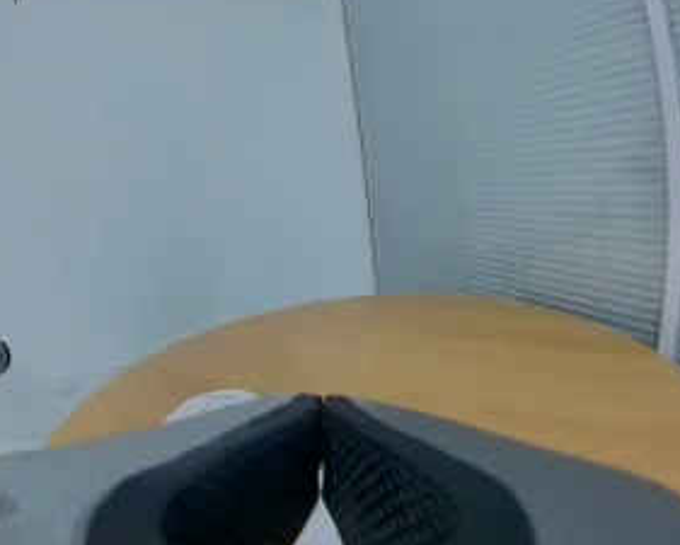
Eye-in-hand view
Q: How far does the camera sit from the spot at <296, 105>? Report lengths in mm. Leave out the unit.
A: 1495
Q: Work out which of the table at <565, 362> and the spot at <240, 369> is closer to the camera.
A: table at <565, 362>
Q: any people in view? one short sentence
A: No, there's nobody in view.
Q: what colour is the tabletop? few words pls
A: Light brown, wood-like
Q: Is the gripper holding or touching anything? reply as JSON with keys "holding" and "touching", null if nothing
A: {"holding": null, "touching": null}
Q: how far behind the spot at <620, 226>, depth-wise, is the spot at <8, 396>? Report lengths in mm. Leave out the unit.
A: 613
